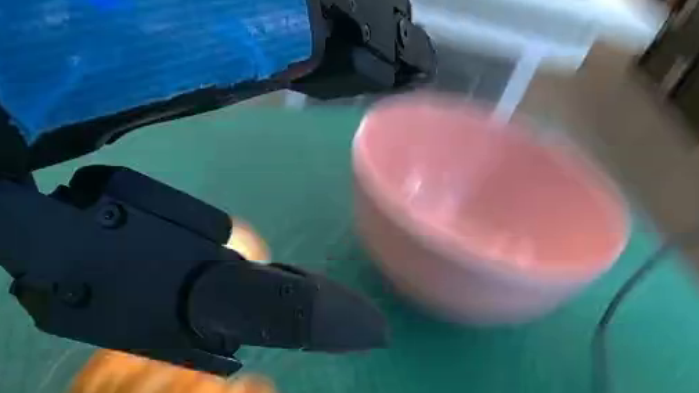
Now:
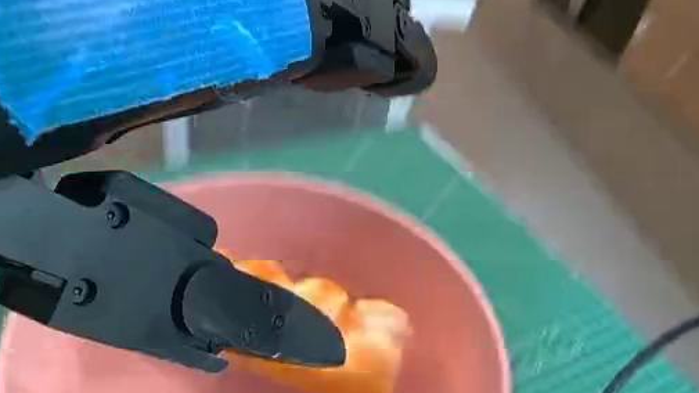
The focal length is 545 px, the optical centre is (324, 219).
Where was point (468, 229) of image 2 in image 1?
hidden
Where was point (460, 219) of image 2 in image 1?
hidden
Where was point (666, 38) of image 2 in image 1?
out of view
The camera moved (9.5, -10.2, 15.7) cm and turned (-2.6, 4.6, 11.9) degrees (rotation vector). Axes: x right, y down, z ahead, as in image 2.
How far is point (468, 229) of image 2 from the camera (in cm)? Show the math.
Same point in image 1: hidden, so can't triangulate
Depth by eye ≈ 42.9 cm
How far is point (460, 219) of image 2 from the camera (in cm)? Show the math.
Same point in image 1: hidden, so can't triangulate
Depth by eye ≈ 43.6 cm
